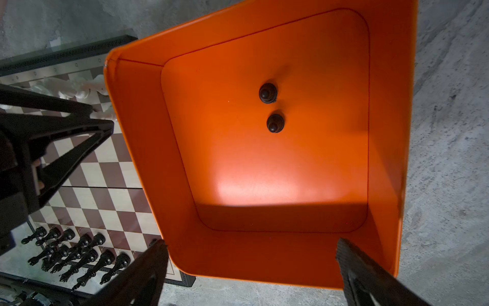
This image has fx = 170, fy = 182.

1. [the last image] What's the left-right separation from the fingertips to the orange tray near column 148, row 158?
It's 87 millimetres to the left.
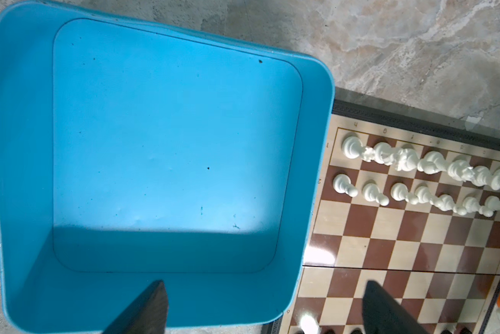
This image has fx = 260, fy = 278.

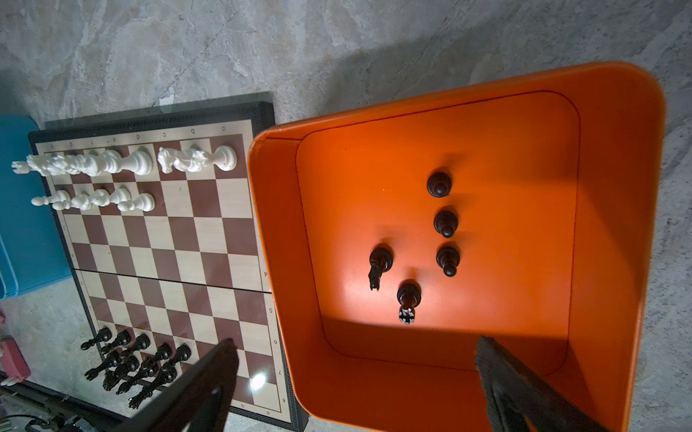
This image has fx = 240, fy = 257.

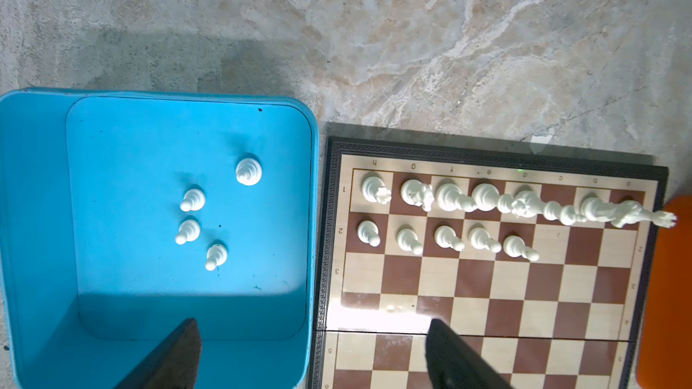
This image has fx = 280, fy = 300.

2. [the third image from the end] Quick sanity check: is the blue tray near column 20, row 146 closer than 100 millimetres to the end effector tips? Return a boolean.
False
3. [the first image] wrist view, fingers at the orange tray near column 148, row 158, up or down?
Up, in the camera frame.
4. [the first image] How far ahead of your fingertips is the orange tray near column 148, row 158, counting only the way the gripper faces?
68 millimetres in the pointing direction.
